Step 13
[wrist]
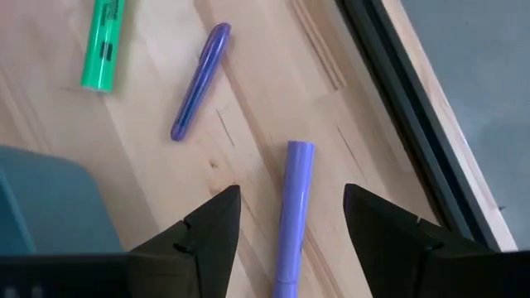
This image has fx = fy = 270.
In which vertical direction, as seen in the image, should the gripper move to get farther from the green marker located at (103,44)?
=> Down
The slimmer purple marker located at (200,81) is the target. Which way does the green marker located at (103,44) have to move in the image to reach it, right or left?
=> Right
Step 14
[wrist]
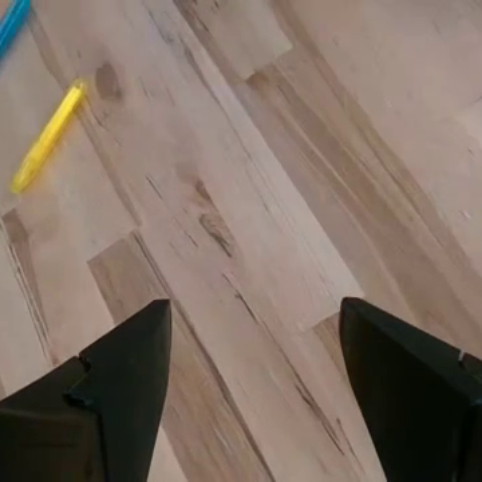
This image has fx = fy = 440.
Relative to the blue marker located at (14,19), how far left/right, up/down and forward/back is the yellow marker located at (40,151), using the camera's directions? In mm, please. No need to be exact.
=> Right 32 mm, down 103 mm, back 28 mm
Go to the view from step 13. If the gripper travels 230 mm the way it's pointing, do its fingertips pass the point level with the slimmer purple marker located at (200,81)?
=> Yes
